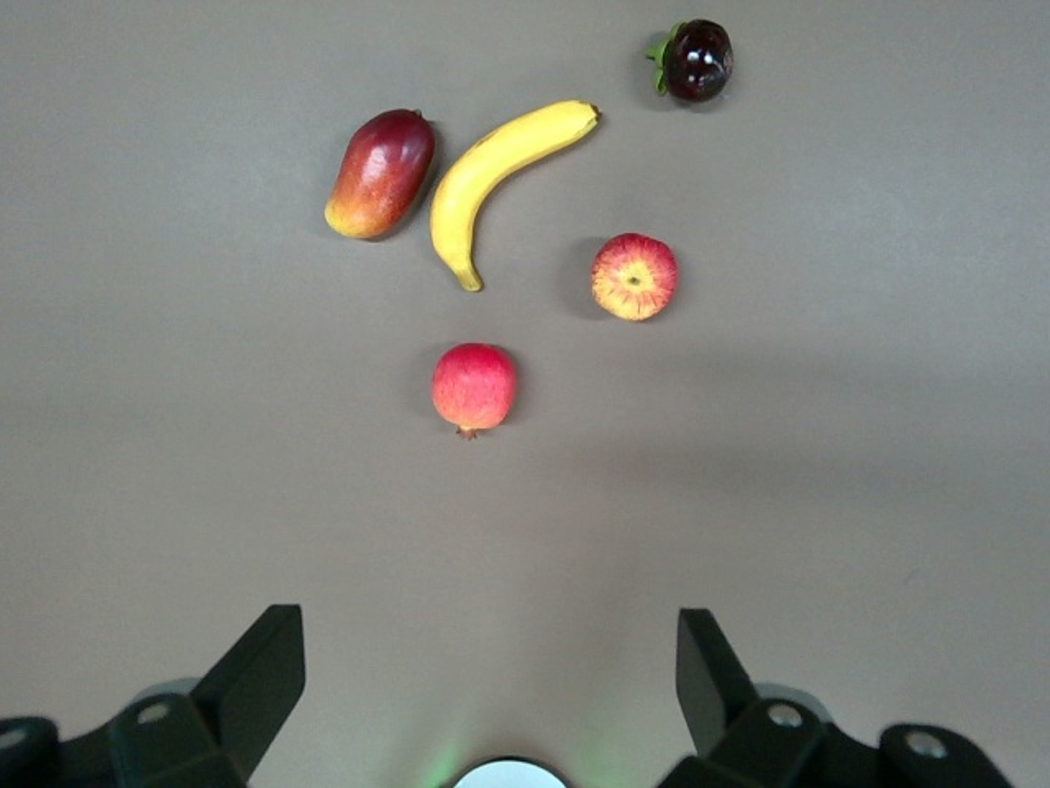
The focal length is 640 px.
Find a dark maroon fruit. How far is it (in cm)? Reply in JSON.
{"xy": [694, 58], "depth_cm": 50.4}
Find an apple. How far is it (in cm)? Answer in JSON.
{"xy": [635, 266], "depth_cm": 52.8}
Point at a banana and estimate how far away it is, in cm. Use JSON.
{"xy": [560, 123], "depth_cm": 53.4}
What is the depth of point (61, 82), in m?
0.572
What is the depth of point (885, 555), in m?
0.640
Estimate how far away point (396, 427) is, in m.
0.632
